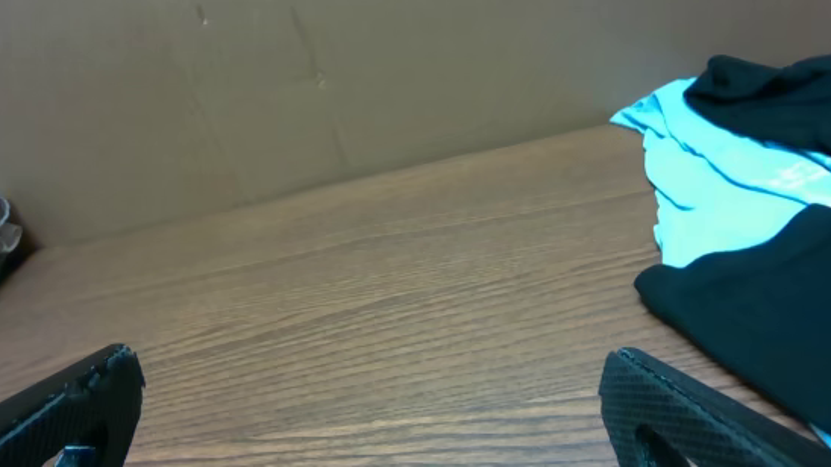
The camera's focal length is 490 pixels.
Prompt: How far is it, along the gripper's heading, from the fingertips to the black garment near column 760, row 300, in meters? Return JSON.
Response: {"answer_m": 0.168}

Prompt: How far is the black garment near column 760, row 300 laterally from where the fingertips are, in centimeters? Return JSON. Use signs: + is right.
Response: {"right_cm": 23.2}

